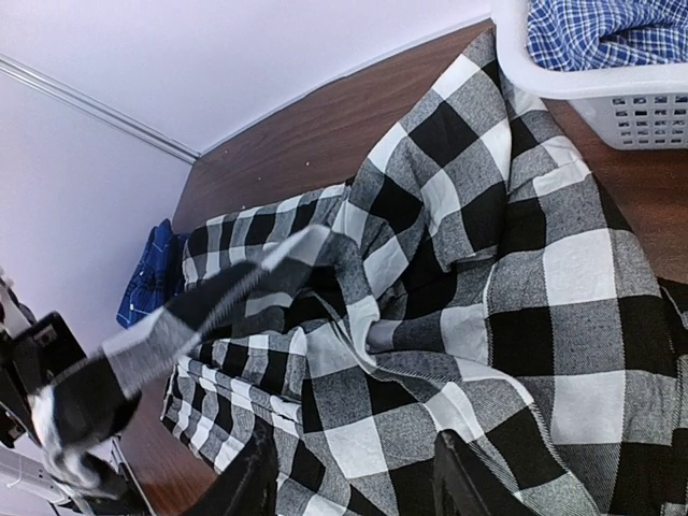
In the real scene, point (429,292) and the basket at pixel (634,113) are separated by seven inches, point to point.
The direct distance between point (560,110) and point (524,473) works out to nine inches.
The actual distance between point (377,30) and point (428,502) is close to nineteen inches.
